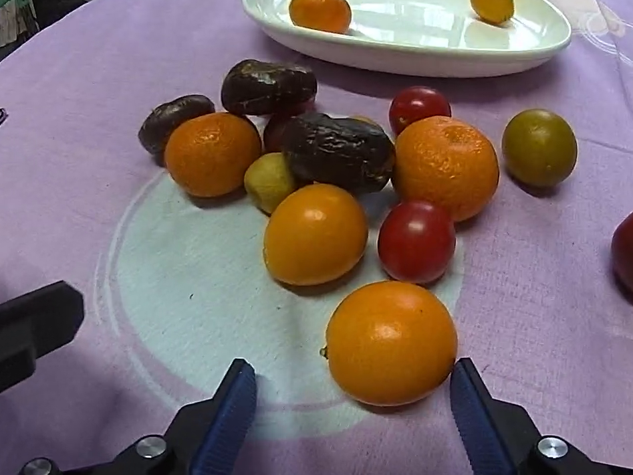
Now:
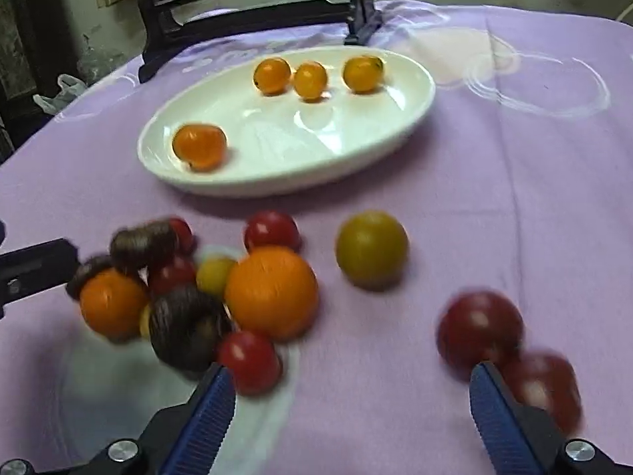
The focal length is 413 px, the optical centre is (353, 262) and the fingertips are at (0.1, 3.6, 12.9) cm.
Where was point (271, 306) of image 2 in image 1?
[459, 177]
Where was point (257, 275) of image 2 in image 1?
[441, 140]
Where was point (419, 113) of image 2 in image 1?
[561, 39]
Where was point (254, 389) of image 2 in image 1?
[429, 272]
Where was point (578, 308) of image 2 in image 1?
out of view
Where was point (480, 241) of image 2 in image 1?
[621, 173]
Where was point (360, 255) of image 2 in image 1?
[535, 149]
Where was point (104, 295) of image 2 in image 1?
[209, 135]
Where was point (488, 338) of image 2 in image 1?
out of view
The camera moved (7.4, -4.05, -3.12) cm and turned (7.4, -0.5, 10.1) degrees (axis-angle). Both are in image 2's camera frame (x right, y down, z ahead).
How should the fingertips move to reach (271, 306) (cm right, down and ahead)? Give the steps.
Match in image 1: (459, 177)
Lens distortion: small
Without the rotation = (459, 177) rotated by (-7.4, 0.5, -10.1) degrees = (449, 214)
Parallax in x = 449 - 271 = 178 px
Pixels from centre = 449 - 353 = 96 px
Depth = (focal length * move right - pixels from centre * move ahead) / parallax = (413 * 7.4 - 96 * (-3.12)) / 178 = (3056.2 - (-299.52)) / 178 = 3355.72 / 178 = 18.9 cm
Right of the camera = (x - centre x) * depth / focal length = (271 - 353) * 18.9 / 413 = -3.8 cm
Down from the camera = (y - centre y) * depth / focal length = (306 - 262) * 18.9 / 413 = 2.0 cm
Offset = (right, down, depth) - fingertips = (-3.8, 2.0, 18.9) - (0.1, 3.6, 12.9) = (-3.9, -1.6, 6.0) cm
Would the fingertips close on that exact spot? no
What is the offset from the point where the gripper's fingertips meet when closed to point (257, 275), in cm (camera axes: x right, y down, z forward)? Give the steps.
Match in image 1: (441, 140)
Lens distortion: small
Without the rotation = (441, 140) rotated by (-7.4, 0.5, -10.1) degrees = (424, 182)
Parallax in x = 424 - 257 = 167 px
Pixels from centre = 424 - 353 = 71 px
Depth = (focal length * move right - pixels from centre * move ahead) / parallax = (413 * 7.4 - 71 * (-3.12)) / 167 = (3056.2 - (-221.52)) / 167 = 3277.72 / 167 = 19.6 cm
Right of the camera = (x - centre x) * depth / focal length = (257 - 353) * 19.6 / 413 = -4.6 cm
Down from the camera = (y - centre y) * depth / focal length = (275 - 262) * 19.6 / 413 = 0.6 cm
Offset = (right, down, depth) - fingertips = (-4.6, 0.6, 19.6) - (0.1, 3.6, 12.9) = (-4.7, -3.0, 6.7) cm
Would the fingertips close on that exact spot? no
